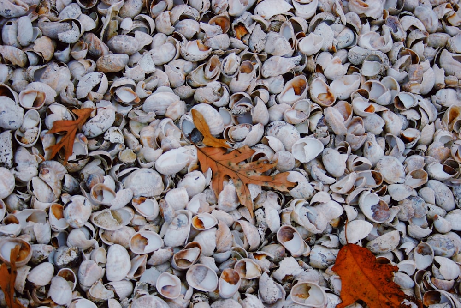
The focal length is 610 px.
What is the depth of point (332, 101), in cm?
63.2
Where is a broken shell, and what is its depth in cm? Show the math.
Location: (145, 242)
Edge pixels: (129, 244), (162, 240)
Size in pixels = √((162 − 129)² + (244 − 240)²) = 33 px
Actual size ≈ 3.0 cm
Distance from the camera = focal length × actual size ÷ size in pixels = 610 × 3.0 ÷ 33 = 55.5 cm
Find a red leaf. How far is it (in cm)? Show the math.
Location: (68, 131)
Edge pixels: (52, 157), (83, 108)
Size in pixels = √((83 − 52)² + (157 − 108)²) = 58 px
Actual size ≈ 5.4 cm
Distance from the camera = focal length × actual size ÷ size in pixels = 610 × 5.4 ÷ 58 = 56.8 cm
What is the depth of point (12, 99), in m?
0.571
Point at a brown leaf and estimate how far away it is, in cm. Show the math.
Location: (240, 172)
Edge pixels: (197, 155), (293, 186)
Size in pixels = √((293 − 197)² + (186 − 155)²) = 101 px
Actual size ≈ 9.7 cm
Distance from the camera = focal length × actual size ÷ size in pixels = 610 × 9.7 ÷ 101 = 58.6 cm
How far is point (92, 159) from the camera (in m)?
0.578
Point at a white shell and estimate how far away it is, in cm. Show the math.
Location: (117, 262)
Edge pixels: (116, 280), (118, 244)
Size in pixels = √((118 − 116)² + (280 − 244)²) = 36 px
Actual size ≈ 3.1 cm
Distance from the camera = focal length × actual size ÷ size in pixels = 610 × 3.1 ÷ 36 = 52.5 cm
